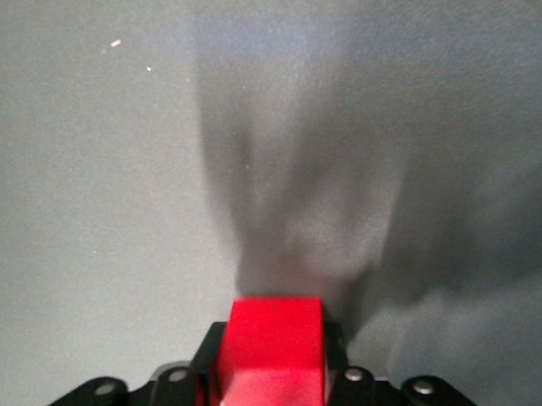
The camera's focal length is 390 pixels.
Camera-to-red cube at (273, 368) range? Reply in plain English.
The camera is 12.5 centimeters from the red cube at (273, 368).
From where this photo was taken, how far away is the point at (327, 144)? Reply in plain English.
The depth is 11.9 centimeters.
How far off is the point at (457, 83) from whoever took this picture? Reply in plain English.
10.1 centimeters, roughly.
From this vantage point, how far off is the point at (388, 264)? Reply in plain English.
I'd say 13.4 centimeters.
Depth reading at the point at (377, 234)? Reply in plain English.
The depth is 12.9 centimeters.
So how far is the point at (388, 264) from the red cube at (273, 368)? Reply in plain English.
Estimated: 5.2 centimeters.
